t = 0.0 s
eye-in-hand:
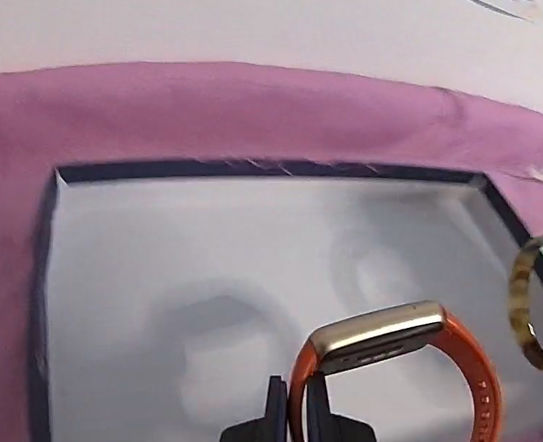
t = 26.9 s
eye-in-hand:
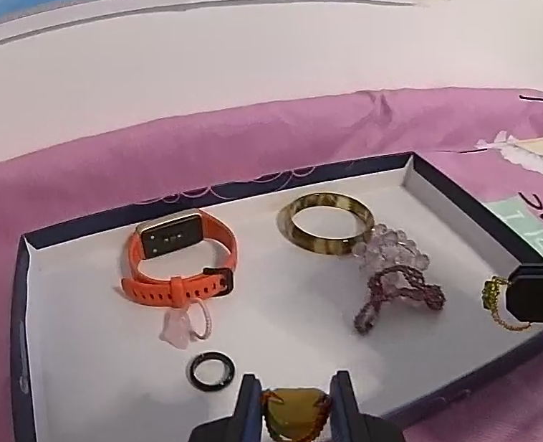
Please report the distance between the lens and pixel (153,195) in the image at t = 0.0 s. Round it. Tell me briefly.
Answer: Roughly 25 cm.
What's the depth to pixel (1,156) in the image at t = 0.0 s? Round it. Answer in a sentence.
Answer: I'd estimate 27 cm.
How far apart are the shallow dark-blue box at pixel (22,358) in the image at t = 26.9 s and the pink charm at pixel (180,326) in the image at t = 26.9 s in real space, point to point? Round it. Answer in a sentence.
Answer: I get 9 cm.
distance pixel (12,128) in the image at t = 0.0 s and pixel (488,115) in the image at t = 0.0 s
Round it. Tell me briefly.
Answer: Roughly 42 cm.
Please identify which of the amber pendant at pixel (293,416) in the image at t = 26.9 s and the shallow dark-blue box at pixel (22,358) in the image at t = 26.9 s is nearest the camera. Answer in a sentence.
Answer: The amber pendant sits closer.
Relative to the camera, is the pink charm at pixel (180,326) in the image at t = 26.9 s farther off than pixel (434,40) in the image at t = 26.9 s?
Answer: no
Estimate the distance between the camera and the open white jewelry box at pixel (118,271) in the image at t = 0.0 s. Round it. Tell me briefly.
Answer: 21 cm or so.
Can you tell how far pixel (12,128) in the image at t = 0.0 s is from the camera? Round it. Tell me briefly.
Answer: Roughly 26 cm from the viewpoint.
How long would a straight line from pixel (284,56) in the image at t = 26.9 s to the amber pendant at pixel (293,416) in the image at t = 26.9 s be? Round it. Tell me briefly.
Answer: Best guess: 33 cm.
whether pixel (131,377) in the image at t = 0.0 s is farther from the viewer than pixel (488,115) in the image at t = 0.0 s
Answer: no
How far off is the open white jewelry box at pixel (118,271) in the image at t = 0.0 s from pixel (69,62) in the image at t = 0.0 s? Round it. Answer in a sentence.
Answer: That's roughly 16 cm.
